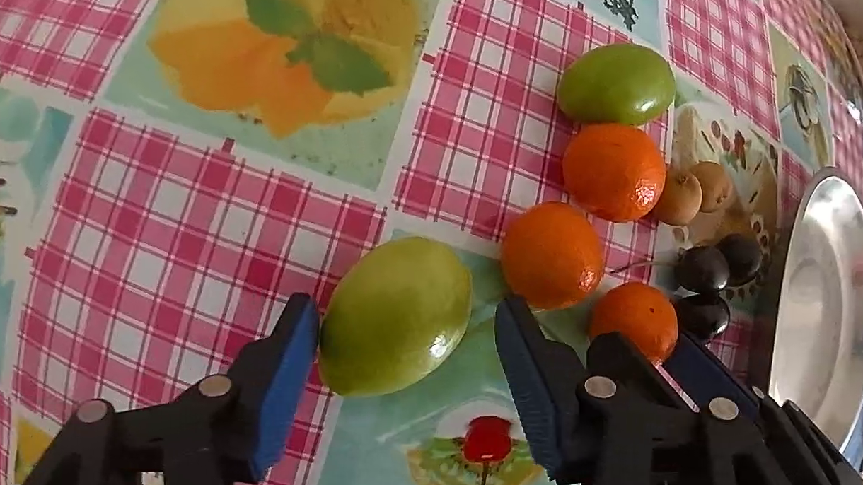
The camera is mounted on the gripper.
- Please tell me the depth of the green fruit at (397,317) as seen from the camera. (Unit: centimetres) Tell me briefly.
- Measured from the camera, the green fruit at (397,317) is 11.2 centimetres away.
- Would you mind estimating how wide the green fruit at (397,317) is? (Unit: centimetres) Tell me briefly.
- Edge to edge, the green fruit at (397,317) spans 3.7 centimetres.
